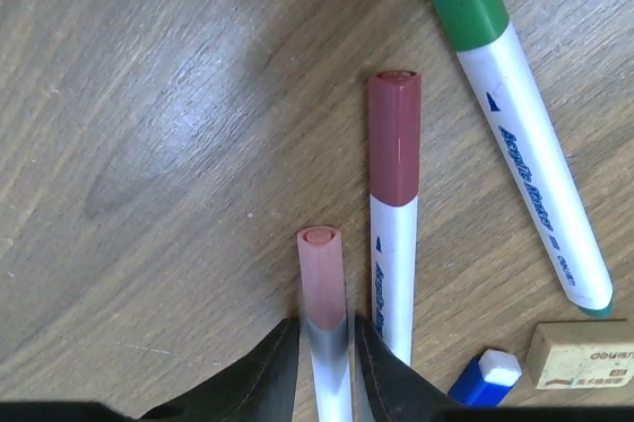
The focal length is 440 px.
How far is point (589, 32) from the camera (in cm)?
10.0
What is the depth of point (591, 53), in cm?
10.3
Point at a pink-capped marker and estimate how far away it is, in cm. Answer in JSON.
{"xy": [320, 243], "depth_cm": 12.3}
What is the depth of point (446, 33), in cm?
9.8
